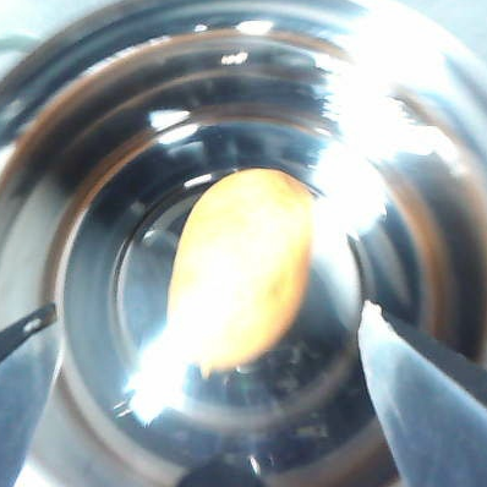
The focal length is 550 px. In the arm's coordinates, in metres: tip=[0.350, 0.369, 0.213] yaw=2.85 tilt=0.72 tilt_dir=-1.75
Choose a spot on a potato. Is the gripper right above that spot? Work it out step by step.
Potato: pixel (241, 268)
Spot straight below the gripper: (232, 355)
Offset right in the image ≈ 0.005 m
Offset up in the image ≈ 0.032 m
Image right, in the arm's axes = (cos(yaw), sin(yaw)) = (cos(2.85), sin(2.85)) = (-0.958, 0.287)
Image up, in the arm's axes = (-sin(yaw), cos(yaw)) = (-0.287, -0.958)
Move = offset right · image right + offset up · image up = 0.005 · (-0.958, 0.287) + 0.032 · (-0.287, -0.958) = (-0.014, -0.029) m
Target = tip + move = (0.350, 0.369) + (-0.014, -0.029) = (0.336, 0.340) m
Length of the move = √((-0.014)² + (-0.029)²) = 0.032 m
Lined up (within 0.02 m)? 0.032 ≥ 0.02, so no
